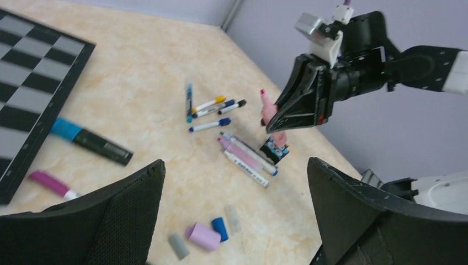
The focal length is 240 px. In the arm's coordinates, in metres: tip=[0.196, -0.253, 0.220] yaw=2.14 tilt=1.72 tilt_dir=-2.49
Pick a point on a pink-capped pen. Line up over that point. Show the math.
Pink-capped pen: at (52, 185)
Where the gripper would land: below the picture
Offset right in the picture ≈ -0.130 m
Offset up in the picture ≈ 0.062 m
Picture right, in the arm's axes = (cos(yaw), sin(yaw)) = (cos(2.14), sin(2.14)) = (-0.539, 0.842)
Picture up, in the arm's axes = (-sin(yaw), cos(yaw)) = (-0.842, -0.539)
Move = offset right × picture right + offset up × picture up = -0.130 × (-0.539, 0.842) + 0.062 × (-0.842, -0.539) = (0.018, -0.143) m
Target = tip + move = (0.196, -0.253) + (0.018, -0.143) = (0.214, -0.396) m
Length of the move = √(0.018² + (-0.143)²) = 0.144 m
Already lined up (within 0.02 m)? 0.144 ≥ 0.02, so no
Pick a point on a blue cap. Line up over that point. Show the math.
Blue cap: at (67, 130)
Where the gripper would land: below the picture
Offset right in the picture ≈ -0.153 m
Offset up in the picture ≈ 0.134 m
Picture right, in the arm's axes = (cos(yaw), sin(yaw)) = (cos(2.14), sin(2.14)) = (-0.539, 0.842)
Picture up, in the arm's axes = (-sin(yaw), cos(yaw)) = (-0.842, -0.539)
Move = offset right × picture right + offset up × picture up = -0.153 × (-0.539, 0.842) + 0.134 × (-0.842, -0.539) = (-0.030, -0.201) m
Target = tip + move = (0.196, -0.253) + (-0.030, -0.201) = (0.166, -0.454) m
Length of the move = √((-0.030)² + (-0.201)²) = 0.203 m
Already lined up (within 0.02 m)? 0.203 ≥ 0.02, so no
